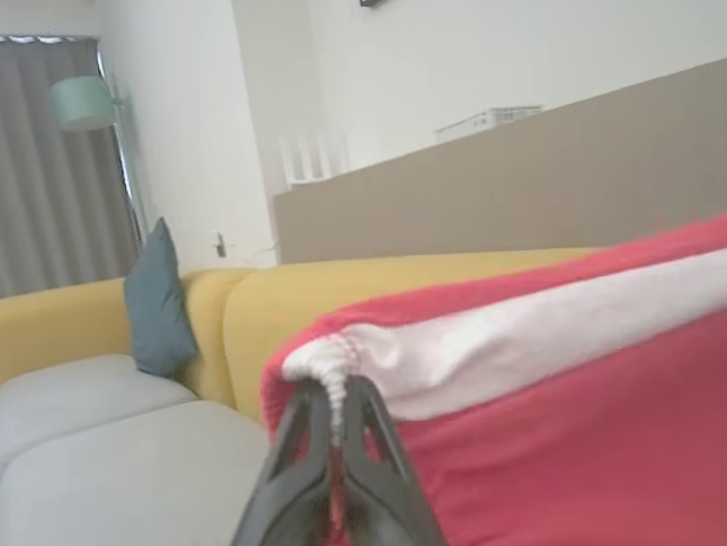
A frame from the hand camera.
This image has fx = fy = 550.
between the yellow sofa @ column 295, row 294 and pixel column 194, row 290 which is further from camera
pixel column 194, row 290

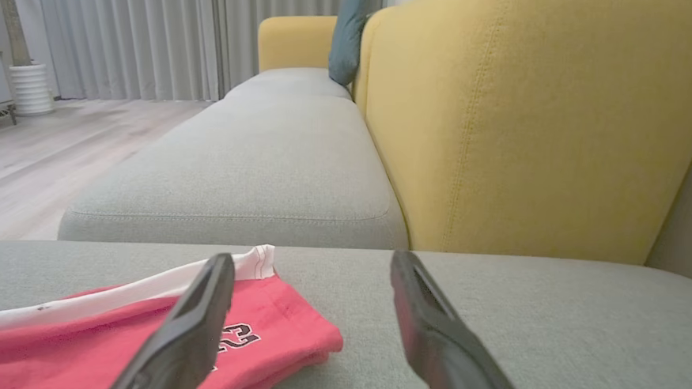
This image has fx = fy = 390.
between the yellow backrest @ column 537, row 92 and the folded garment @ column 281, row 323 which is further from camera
the yellow backrest

